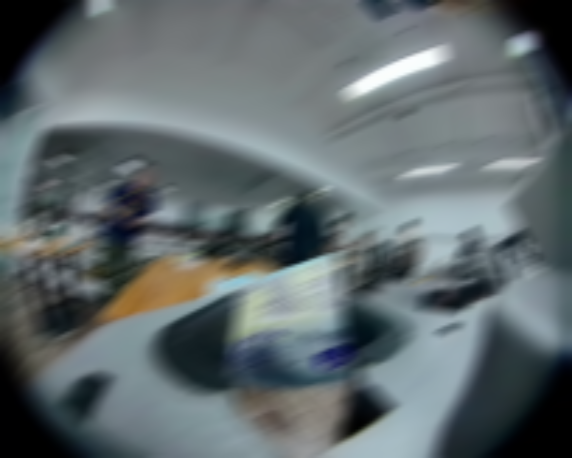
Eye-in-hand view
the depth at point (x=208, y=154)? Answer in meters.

3.79 m

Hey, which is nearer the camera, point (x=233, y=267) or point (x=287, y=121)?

Point (x=233, y=267)

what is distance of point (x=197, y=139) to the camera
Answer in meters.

1.32 m

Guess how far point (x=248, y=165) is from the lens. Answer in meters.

4.46 m

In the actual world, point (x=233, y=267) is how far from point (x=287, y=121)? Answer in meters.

2.48 m

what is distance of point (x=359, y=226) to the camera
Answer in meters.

4.71 m

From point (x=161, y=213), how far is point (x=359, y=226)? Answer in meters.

8.38 m

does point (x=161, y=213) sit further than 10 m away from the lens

Nope

